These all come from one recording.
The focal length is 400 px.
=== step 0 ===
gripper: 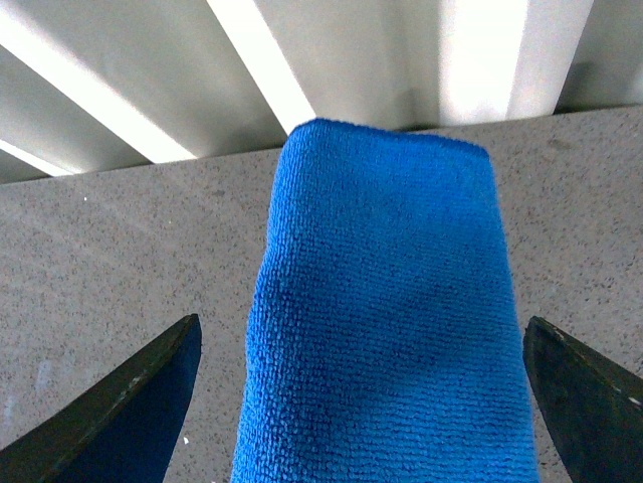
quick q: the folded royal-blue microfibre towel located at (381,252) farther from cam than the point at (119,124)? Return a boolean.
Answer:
False
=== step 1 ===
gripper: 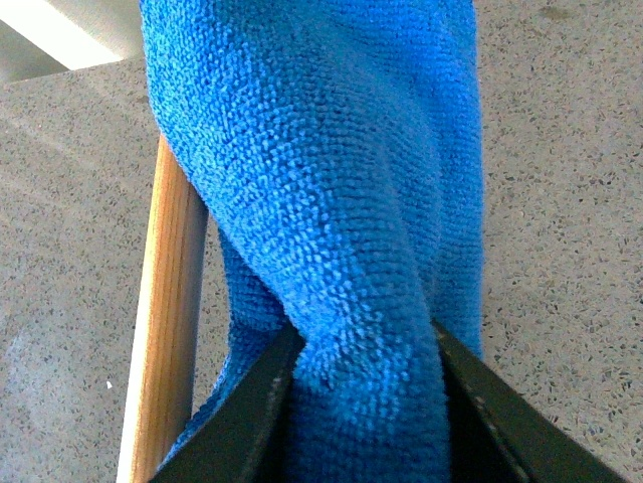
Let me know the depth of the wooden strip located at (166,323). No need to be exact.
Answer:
Approx. 93 mm
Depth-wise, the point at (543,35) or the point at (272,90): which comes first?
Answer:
The point at (272,90)
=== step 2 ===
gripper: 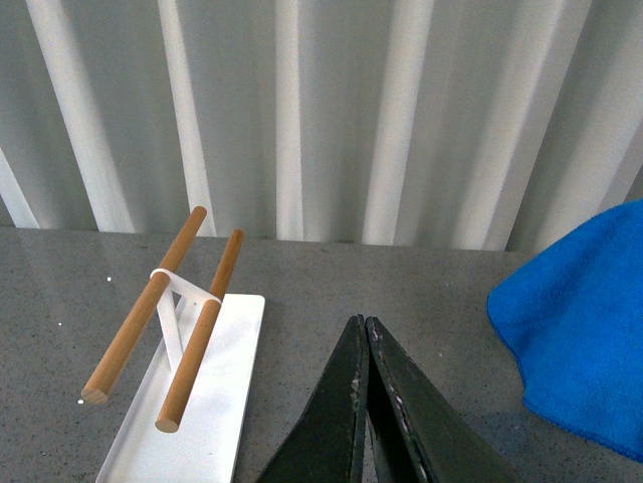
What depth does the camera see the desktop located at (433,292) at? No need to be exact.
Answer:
Approx. 566 mm
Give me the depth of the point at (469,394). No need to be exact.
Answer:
Approx. 416 mm
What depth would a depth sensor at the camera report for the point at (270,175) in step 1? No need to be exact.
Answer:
Approx. 75 mm
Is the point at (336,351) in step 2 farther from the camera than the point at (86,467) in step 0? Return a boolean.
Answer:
True
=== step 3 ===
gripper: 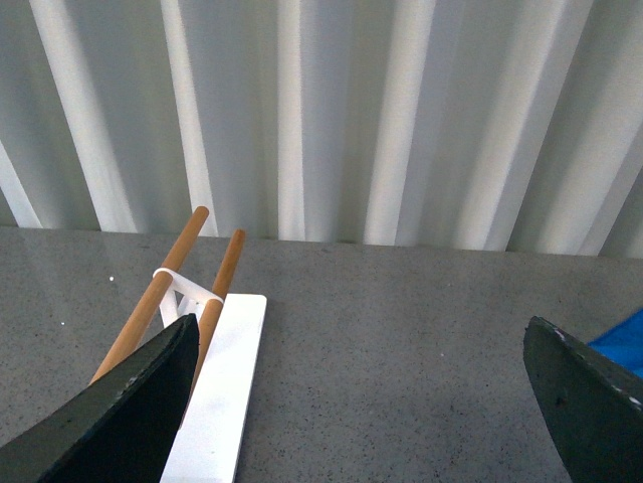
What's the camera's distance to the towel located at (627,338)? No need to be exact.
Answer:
Approx. 455 mm
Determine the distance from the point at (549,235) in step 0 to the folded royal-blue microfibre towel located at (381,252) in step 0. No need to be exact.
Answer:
Approx. 184 mm
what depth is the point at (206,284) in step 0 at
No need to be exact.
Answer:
Approx. 345 mm
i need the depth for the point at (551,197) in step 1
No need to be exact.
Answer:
Approx. 210 mm
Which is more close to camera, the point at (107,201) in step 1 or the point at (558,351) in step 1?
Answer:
The point at (558,351) in step 1
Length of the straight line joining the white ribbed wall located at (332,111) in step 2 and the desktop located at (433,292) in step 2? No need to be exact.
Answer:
Approx. 290 mm
